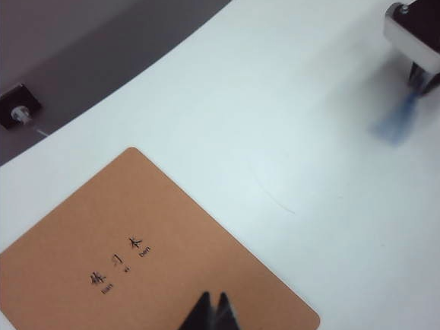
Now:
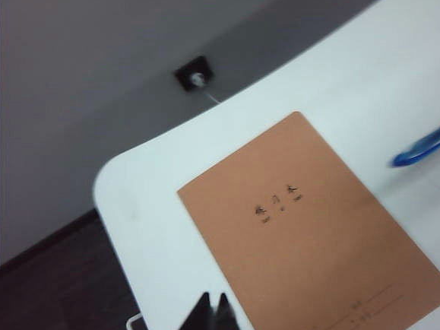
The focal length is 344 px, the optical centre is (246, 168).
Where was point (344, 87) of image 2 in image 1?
[183, 115]
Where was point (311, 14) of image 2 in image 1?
[151, 37]
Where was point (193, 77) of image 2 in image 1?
[14, 111]
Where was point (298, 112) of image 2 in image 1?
[134, 148]
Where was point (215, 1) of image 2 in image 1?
[28, 22]
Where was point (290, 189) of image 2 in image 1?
[134, 243]
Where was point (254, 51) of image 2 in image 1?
[91, 77]
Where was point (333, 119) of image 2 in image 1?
[176, 152]
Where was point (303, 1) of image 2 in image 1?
[139, 23]
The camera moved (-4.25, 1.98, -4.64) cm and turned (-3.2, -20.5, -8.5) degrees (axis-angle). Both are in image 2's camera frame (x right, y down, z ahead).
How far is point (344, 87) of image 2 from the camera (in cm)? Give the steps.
Same point in image 1: (183, 115)
Lens distortion: small
Without the rotation = (183, 115) rotated by (3.2, 20.5, 8.5) degrees = (317, 95)
Disparity in x = 317 - 344 = -27 px
Pixels from centre = 317 - 246 = 71 px
Depth = (focal length * move right - pixels from centre * move ahead) / disparity = (344 * (-4.25) - 71 * (-4.64)) / (-27) = (-1462 - (-329.44)) / (-27) = -1132.56 / (-27) = 41.9 cm
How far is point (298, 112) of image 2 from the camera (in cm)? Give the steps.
Same point in image 1: (134, 148)
Lens distortion: small
Without the rotation = (134, 148) rotated by (3.2, 20.5, 8.5) degrees = (266, 123)
Disparity in x = 266 - 298 = -32 px
Pixels from centre = 266 - 246 = 20 px
Depth = (focal length * move right - pixels from centre * move ahead) / disparity = (344 * (-4.25) - 20 * (-4.64)) / (-32) = (-1462 - (-92.8)) / (-32) = -1369.2 / (-32) = 42.8 cm
